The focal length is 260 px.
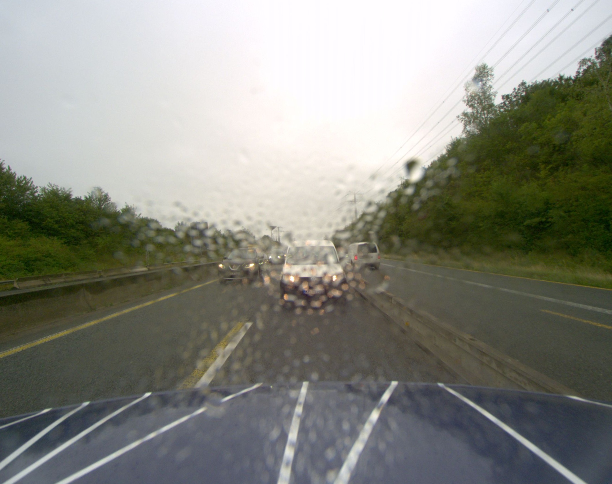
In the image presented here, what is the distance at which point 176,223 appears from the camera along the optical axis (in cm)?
7567

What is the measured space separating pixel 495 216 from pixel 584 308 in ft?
41.1

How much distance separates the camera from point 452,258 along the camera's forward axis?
70.9ft

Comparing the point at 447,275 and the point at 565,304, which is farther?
the point at 447,275

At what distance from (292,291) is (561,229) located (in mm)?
15365

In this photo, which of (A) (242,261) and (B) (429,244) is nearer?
(A) (242,261)

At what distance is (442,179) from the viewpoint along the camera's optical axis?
38732 millimetres

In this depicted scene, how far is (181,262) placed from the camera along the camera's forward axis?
49690mm

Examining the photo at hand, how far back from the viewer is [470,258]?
768 inches

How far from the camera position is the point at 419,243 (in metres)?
29.4

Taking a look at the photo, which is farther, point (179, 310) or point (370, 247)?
point (370, 247)

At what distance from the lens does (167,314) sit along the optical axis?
23.3ft

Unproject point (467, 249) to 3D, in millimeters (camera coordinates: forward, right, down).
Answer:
(21126, 13008, 649)

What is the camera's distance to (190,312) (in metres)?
7.22

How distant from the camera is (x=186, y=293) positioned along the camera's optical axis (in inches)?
417

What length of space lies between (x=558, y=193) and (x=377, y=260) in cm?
984

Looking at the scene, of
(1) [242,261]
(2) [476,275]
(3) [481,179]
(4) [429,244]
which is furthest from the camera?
(4) [429,244]

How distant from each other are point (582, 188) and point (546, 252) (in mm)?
3484

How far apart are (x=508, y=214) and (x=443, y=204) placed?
7.33 meters

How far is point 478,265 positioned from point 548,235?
3871 millimetres

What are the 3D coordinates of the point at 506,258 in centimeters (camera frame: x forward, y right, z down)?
(1640, 1254, 106)

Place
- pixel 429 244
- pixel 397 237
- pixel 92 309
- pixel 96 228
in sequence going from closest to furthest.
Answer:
pixel 92 309, pixel 429 244, pixel 397 237, pixel 96 228

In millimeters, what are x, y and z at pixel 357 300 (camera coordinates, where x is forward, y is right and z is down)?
(8009, 1593, 1800)
